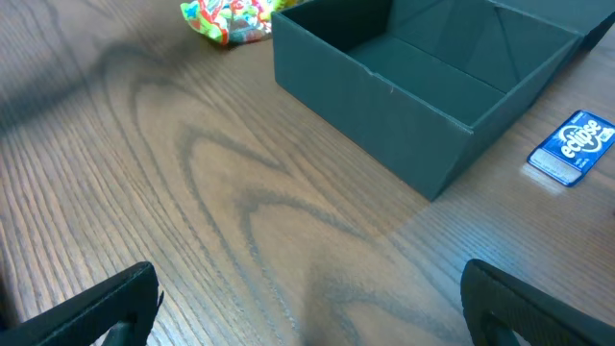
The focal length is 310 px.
With respect to the fingers, the blue packet is located on the right.
The axial distance from the jaws to the blue packet is 7 in.
